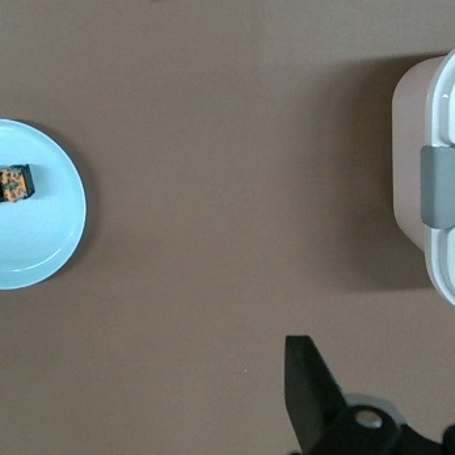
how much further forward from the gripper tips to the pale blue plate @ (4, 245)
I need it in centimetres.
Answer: About 38.6 centimetres along the axis.
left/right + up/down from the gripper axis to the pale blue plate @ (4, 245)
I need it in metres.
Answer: It's 0.172 metres to the left and 0.070 metres down.
